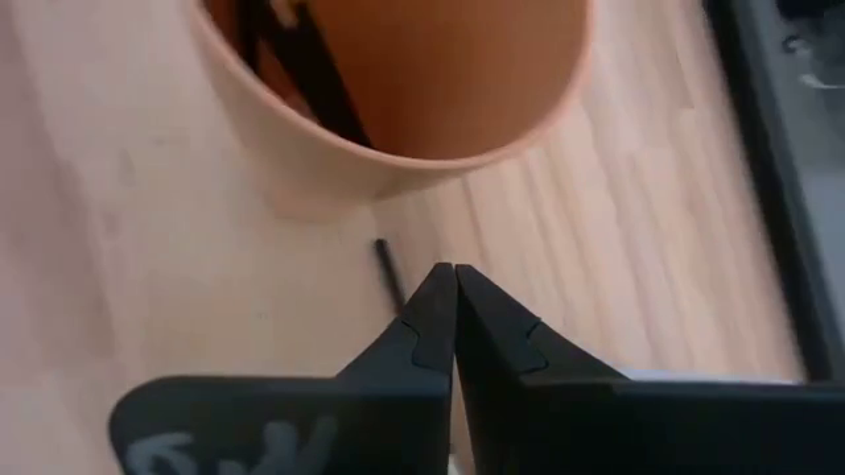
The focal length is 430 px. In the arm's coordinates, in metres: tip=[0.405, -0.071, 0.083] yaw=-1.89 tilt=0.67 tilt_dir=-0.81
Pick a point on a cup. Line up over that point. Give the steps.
Cup: pixel (458, 87)
Spot straight below the gripper: (370, 321)
Offset right in the picture ~ 0.000 m
Offset up in the picture ~ 0.062 m
Picture right, in the arm's axes = (cos(yaw), sin(yaw)) = (cos(-1.89), sin(-1.89)) = (-0.314, -0.949)
Picture up, in the arm's axes = (-sin(yaw), cos(yaw)) = (0.949, -0.314)
Move = offset right * picture right + offset up * picture up = 0.000 * (-0.314, -0.949) + 0.062 * (0.949, -0.314) = (0.059, -0.019) m
Goal = tip + move = (0.405, -0.071) + (0.059, -0.019) = (0.464, -0.090) m
Length of the move = sqrt(0.059**2 + (-0.019)**2) = 0.062 m
Lined up already (within 0.02 m)? 0.062 >= 0.02, so no
